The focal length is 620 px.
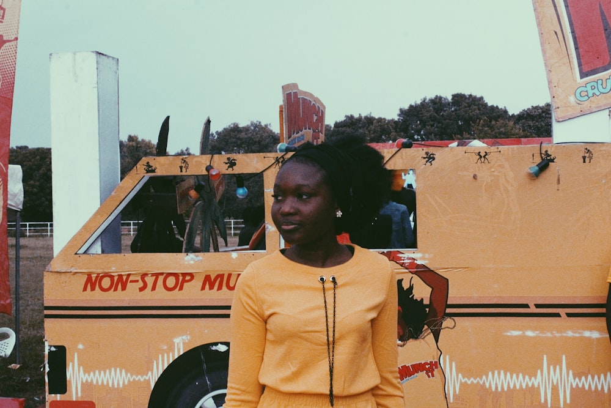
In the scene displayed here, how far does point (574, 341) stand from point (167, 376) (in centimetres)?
254

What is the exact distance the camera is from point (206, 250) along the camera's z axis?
13.9ft

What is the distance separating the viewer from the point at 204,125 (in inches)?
183

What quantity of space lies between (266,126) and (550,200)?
30910 millimetres

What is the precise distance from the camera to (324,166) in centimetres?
184

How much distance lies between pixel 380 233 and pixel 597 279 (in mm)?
1349

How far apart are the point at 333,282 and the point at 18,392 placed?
5725 mm

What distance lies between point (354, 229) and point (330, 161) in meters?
0.28

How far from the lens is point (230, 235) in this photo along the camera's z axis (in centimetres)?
2189

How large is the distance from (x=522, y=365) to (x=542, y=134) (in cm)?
2578

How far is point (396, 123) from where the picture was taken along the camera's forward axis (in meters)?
29.2

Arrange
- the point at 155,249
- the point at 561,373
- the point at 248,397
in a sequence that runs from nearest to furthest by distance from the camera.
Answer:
the point at 248,397, the point at 561,373, the point at 155,249

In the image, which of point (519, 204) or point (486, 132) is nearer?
point (519, 204)

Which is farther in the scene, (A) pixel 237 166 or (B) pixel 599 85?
(B) pixel 599 85

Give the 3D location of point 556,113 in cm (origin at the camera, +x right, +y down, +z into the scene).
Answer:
(232, -83, 570)

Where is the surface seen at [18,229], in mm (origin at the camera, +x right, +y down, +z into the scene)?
(-3503, 313, 7543)

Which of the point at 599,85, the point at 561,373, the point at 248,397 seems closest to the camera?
the point at 248,397

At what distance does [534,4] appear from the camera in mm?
6066

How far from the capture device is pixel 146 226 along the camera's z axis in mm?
4527

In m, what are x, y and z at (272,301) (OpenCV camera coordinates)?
(-0.09, 0.27, 1.71)

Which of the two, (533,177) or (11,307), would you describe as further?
(11,307)

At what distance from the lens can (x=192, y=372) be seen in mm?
3947

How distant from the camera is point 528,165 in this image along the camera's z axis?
3.79 metres
